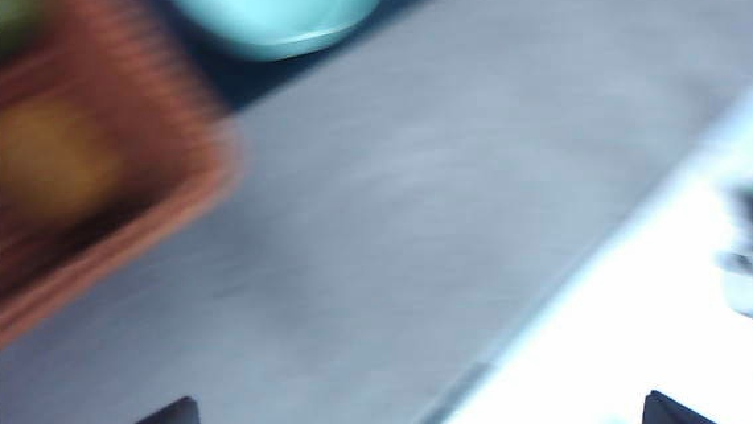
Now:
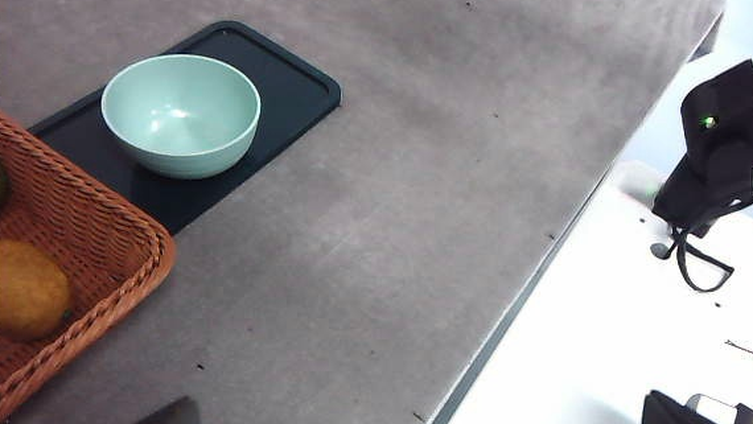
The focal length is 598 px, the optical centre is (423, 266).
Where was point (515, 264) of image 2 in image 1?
[572, 243]
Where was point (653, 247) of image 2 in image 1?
[716, 254]
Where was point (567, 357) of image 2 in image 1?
[599, 358]
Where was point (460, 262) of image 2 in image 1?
[516, 228]
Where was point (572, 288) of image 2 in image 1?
[623, 283]
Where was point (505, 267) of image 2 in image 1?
[561, 244]
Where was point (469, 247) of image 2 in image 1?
[530, 212]
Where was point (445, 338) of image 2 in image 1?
[483, 313]
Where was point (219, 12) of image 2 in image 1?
out of view
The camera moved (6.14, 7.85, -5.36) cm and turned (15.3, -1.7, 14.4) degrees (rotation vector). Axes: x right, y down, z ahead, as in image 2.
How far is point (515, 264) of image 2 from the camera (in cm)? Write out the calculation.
In image 1: (572, 243)
Lens distortion: small
With the camera's turn undone = (572, 243) rotated by (-15.3, 1.7, -14.4) degrees = (603, 364)
Disparity in y = 364 - 264 = 100 px
Pixels from centre = 364 - 266 = 98 px
Depth = (focal length × move down - pixels from centre × move ahead) / disparity = (598 × 7.85 - 98 × (-5.36)) / 100 = (4694.3 - (-525.28)) / 100 = 5219.58 / 100 = 52.2 cm
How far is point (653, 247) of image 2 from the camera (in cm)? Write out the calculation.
In image 1: (716, 254)
Lens distortion: small
With the camera's turn undone = (716, 254) rotated by (-15.3, 1.7, -14.4) degrees = (750, 338)
Disparity in x = 750 - 653 = 97 px
Pixels from centre = 750 - 423 = 327 px
Depth = (focal length × move right - pixels from centre × move ahead) / disparity = (598 × 6.14 - 327 × (-5.36)) / 97 = (3671.72 - (-1752.72)) / 97 = 5424.44 / 97 = 55.9 cm
